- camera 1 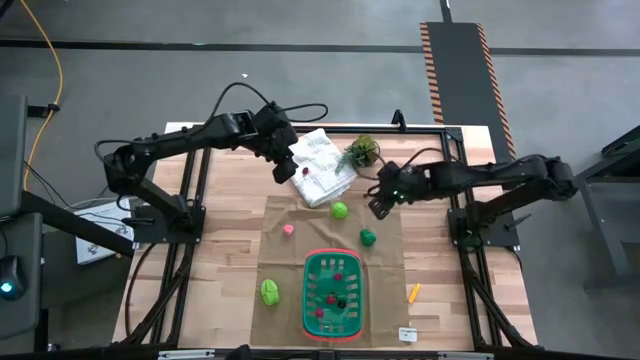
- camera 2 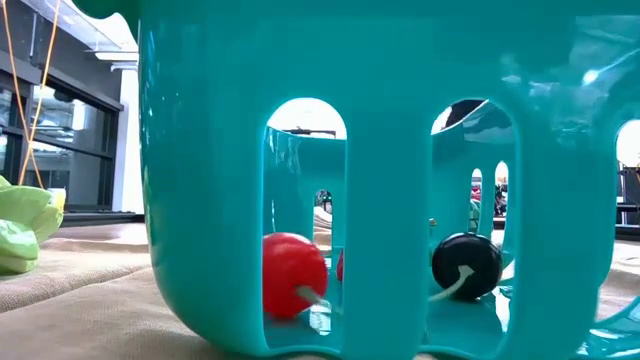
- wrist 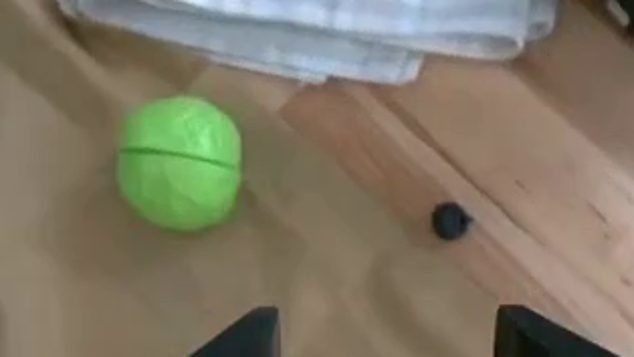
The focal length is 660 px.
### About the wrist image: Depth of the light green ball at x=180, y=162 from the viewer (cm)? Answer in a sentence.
The light green ball at x=180, y=162 is at a depth of 24.4cm.

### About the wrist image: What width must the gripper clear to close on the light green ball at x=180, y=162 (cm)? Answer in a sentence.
The span of the light green ball at x=180, y=162 from edge to edge is 4.6cm.

